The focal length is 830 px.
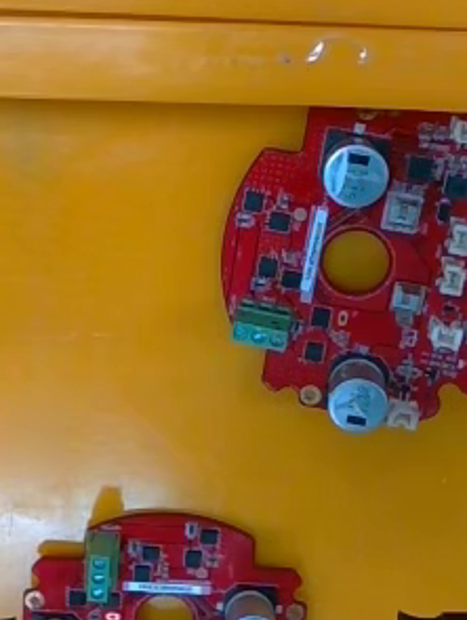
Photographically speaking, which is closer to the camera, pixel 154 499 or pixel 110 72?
pixel 110 72

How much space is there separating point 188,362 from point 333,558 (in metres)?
0.08

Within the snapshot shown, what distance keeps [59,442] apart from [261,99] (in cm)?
14.2

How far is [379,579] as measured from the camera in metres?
0.28

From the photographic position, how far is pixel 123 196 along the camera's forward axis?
22.7 centimetres

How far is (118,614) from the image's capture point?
27.1cm

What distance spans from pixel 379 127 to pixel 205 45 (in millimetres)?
76

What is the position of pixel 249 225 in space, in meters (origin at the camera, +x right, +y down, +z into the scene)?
(0.004, -0.024, 0.228)

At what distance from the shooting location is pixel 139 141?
22.1 centimetres

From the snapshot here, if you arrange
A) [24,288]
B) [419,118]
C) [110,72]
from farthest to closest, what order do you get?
1. [24,288]
2. [419,118]
3. [110,72]

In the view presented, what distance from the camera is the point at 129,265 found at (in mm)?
234

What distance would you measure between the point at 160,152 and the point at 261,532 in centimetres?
12.7

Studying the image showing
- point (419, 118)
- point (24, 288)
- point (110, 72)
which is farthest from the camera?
point (24, 288)

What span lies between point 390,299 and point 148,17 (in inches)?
4.44

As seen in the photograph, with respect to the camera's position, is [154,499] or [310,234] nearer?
[310,234]

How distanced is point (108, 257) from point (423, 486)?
0.12 m

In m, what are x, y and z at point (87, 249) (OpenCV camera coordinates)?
(-0.041, -0.017, 0.232)

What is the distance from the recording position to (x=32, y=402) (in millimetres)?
250

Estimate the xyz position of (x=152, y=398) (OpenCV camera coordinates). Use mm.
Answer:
(-24, 26, 250)

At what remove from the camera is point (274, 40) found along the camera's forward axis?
151mm

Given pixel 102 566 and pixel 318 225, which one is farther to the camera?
pixel 102 566

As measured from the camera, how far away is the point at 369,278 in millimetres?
233

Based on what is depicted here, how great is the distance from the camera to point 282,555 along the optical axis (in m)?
0.27
